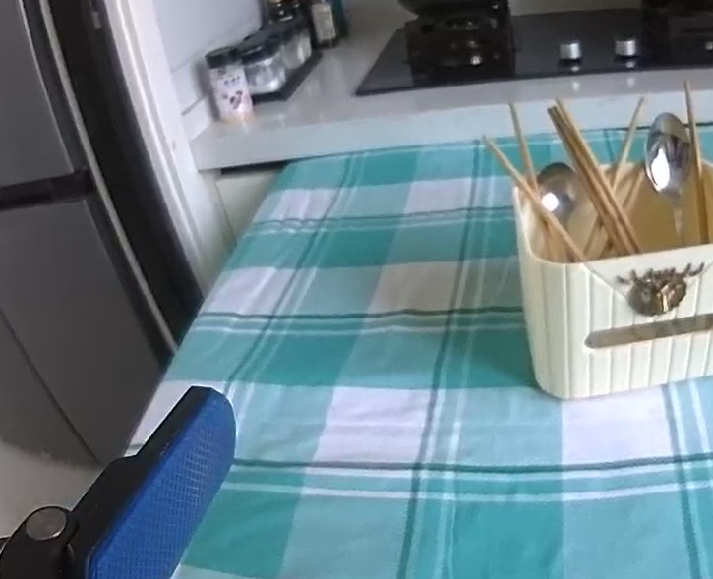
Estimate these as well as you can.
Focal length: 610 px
The cream ribbed utensil holder seen at column 638, row 304 lies at roughly 36.0 cm from the camera.
The teal checked tablecloth seen at column 451, row 515 lies at roughly 37.5 cm from the camera.
The spot at column 247, row 439 lies at roughly 47.0 cm from the camera.
The spot at column 314, row 551 lies at roughly 37.5 cm from the camera.
The spot at column 527, row 91 lies at roughly 78.4 cm from the camera.
The spot at column 161, row 227 lies at roughly 91.2 cm from the camera.
The 3D distance between the cream ribbed utensil holder seen at column 638, row 304 and the teal checked tablecloth seen at column 451, row 515 comes to 18.4 cm.
Of the two, the spot at column 199, row 440 and the spot at column 450, row 128, the farther is the spot at column 450, row 128.
